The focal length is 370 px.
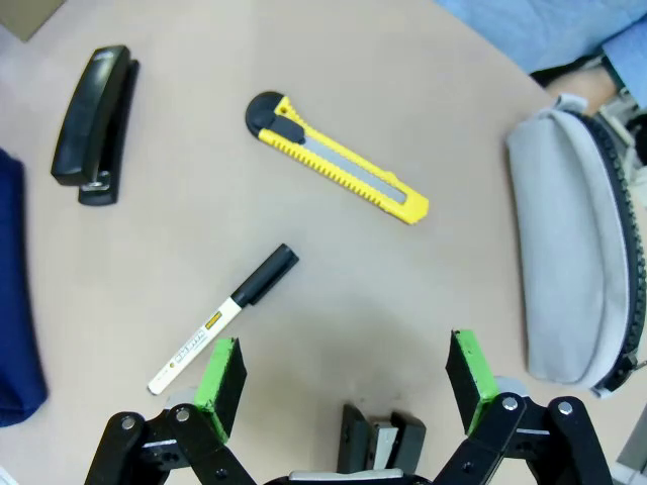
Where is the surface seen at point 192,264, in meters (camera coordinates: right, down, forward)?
(-0.088, 0.009, 0.238)

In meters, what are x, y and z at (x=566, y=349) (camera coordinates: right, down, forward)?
(0.170, 0.069, 0.213)

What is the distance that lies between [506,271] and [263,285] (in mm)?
184

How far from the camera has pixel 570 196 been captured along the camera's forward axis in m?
0.21

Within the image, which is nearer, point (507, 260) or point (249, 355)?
point (249, 355)

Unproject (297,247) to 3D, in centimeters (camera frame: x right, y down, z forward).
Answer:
(-1.8, -0.2, 24.7)

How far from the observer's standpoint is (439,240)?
25.9 cm

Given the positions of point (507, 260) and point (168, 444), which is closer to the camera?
point (168, 444)

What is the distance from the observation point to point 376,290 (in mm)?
251

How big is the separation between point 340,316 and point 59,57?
0.33 meters

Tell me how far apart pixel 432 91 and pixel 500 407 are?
255mm

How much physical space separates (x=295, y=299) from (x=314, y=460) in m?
0.12

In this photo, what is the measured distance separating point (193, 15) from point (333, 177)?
0.19m

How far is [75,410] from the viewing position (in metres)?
0.22

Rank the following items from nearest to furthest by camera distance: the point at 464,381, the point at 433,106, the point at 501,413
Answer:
the point at 501,413, the point at 464,381, the point at 433,106

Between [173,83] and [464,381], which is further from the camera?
[173,83]

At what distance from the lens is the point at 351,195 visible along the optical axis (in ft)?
0.84

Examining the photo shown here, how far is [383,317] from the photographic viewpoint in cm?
24.9

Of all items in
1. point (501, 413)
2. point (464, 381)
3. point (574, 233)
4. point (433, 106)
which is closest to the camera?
point (501, 413)

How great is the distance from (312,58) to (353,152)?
85 mm

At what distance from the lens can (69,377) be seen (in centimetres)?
21.9

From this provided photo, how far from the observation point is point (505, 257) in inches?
10.42

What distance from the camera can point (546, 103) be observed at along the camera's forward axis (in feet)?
0.94
